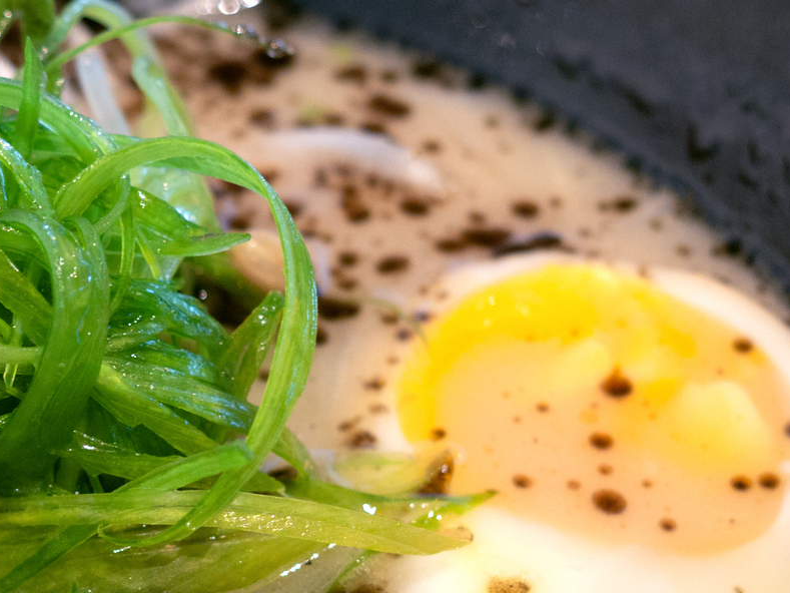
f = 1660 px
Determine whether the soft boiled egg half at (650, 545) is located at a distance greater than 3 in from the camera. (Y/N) Y
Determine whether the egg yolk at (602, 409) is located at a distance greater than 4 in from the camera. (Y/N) Y
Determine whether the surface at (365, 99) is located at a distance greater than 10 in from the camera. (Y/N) N
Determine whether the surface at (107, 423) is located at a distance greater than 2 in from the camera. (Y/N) Y
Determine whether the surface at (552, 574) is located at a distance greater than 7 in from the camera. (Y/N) N
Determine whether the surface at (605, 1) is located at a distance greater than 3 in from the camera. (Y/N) Y
